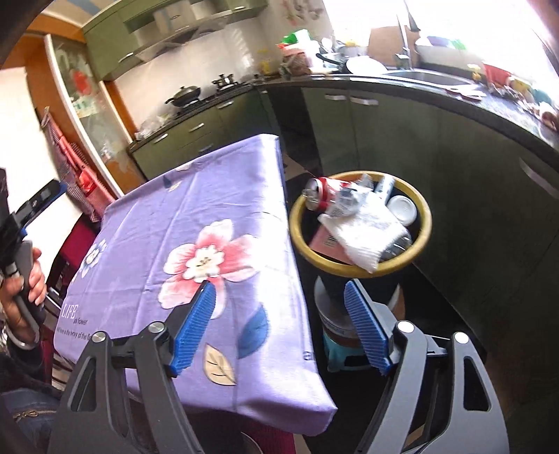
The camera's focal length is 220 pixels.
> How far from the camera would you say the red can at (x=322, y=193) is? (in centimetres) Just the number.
33.2
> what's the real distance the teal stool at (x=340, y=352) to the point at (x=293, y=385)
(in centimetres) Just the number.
44.8
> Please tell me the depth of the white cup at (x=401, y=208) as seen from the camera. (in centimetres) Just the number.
28.6
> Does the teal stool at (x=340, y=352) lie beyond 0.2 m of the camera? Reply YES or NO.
YES
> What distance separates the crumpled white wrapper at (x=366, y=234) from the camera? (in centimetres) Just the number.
26.9
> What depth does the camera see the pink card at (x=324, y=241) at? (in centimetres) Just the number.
31.3
